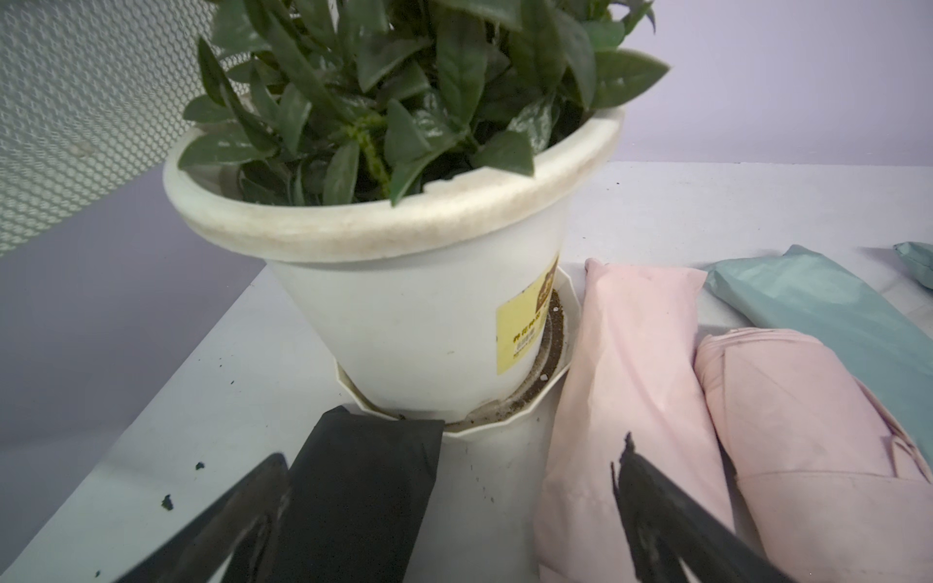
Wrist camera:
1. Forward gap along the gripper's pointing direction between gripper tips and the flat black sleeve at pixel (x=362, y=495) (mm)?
approximately 21 millimetres
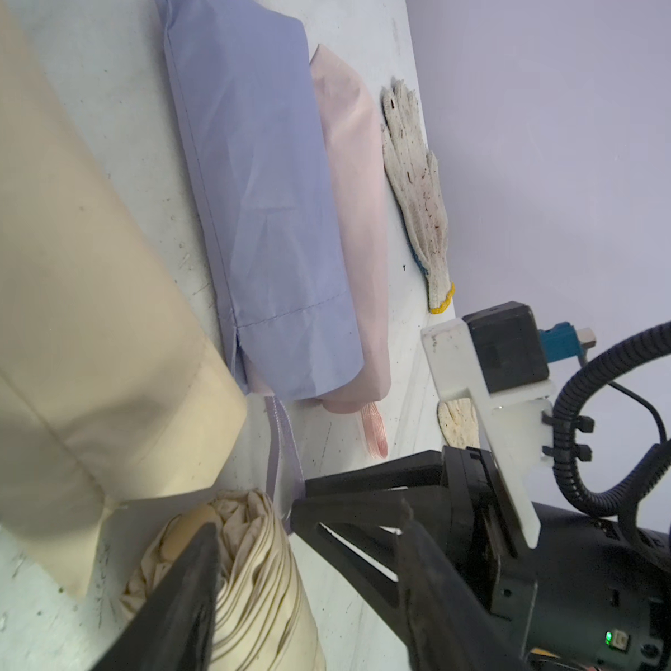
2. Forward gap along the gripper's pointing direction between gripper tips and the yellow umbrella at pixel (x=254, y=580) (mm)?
approximately 22 millimetres
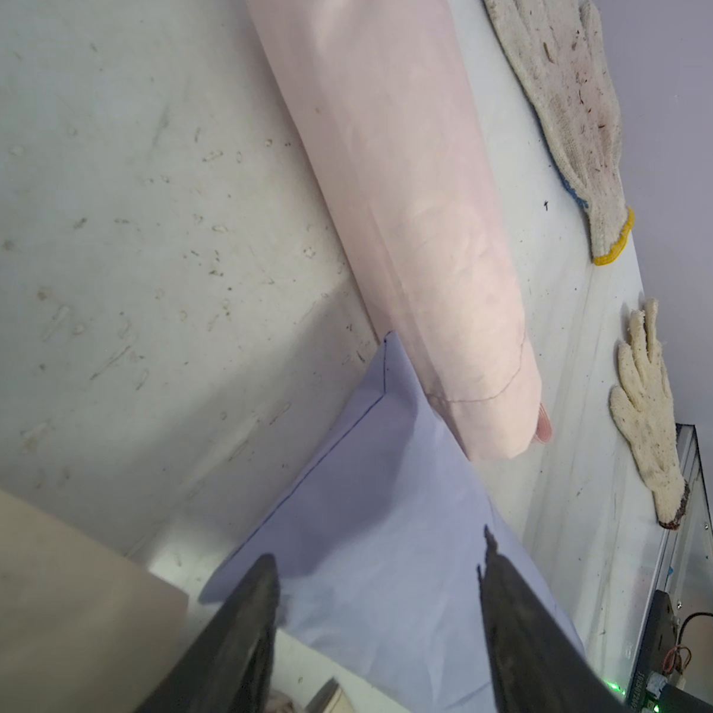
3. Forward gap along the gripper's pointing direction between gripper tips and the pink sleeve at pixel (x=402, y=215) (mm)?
approximately 54 millimetres
